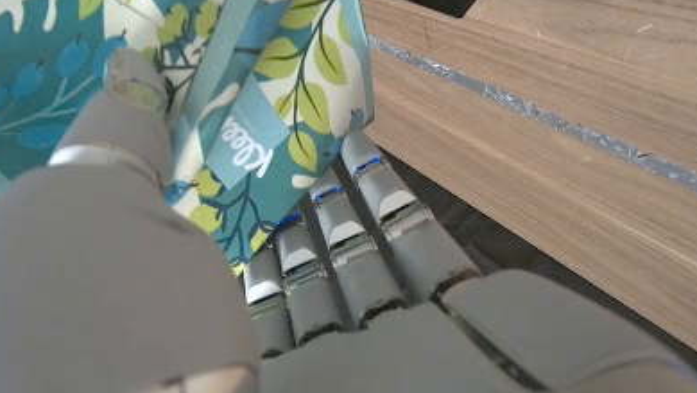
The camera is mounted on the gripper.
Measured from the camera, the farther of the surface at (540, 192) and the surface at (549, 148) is the surface at (540, 192).
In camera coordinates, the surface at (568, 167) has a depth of 39.1 centimeters.
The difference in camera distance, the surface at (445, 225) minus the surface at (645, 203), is 27.2 centimeters.
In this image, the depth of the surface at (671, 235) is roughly 36.0 centimeters.
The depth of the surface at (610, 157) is 34.3 centimeters.
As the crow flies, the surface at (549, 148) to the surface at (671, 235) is 11.6 centimeters.
